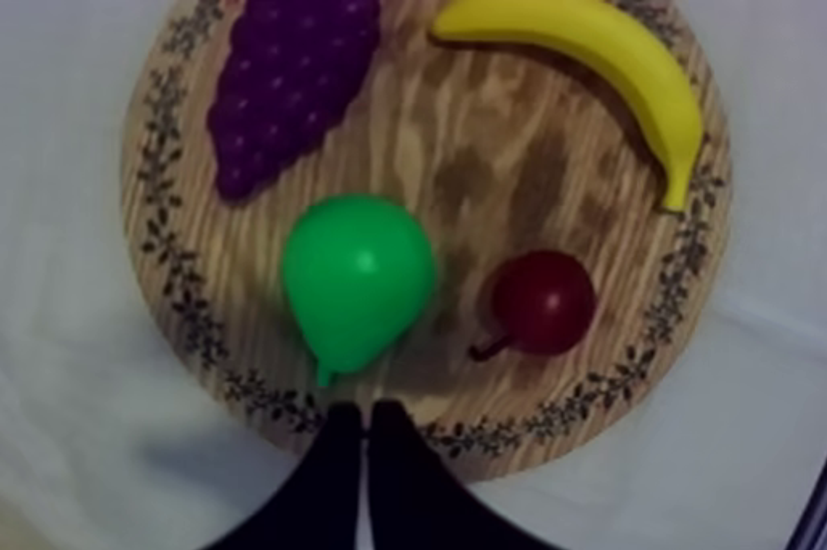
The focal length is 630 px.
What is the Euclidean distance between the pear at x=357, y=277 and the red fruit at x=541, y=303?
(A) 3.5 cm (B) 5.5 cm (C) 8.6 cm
(C)

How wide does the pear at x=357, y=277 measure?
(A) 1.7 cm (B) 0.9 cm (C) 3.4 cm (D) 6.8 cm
(D)

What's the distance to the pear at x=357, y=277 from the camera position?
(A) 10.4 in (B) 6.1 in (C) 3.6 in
(A)

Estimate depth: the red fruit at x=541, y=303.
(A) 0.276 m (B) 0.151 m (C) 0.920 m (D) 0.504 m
(A)

